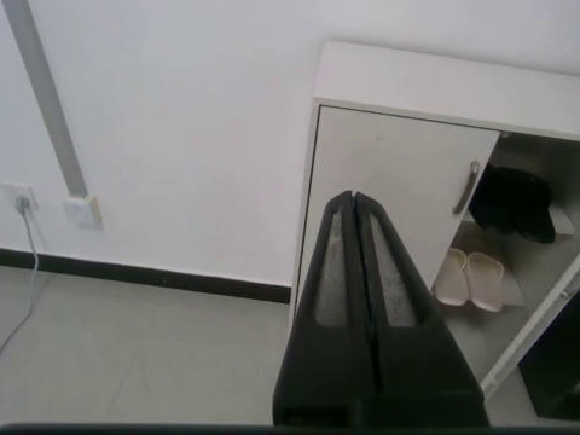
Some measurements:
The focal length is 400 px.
Q: I'd like the distance from the camera to the spot at (110, 402). Answer in m. A rough figure will do.
A: 0.90
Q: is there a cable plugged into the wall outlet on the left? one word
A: Yes
Q: The pale slippers located at (480, 276) closer than the spot located at (516, 202)? (Y/N)
A: N
Q: Determine whether the spot at (579, 398) or the spot at (32, 272) is closer to the camera.
A: spot at (579, 398)
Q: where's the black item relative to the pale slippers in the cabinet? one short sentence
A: The black item is on the shelf above the pale slippers.
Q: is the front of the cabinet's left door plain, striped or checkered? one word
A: Plain
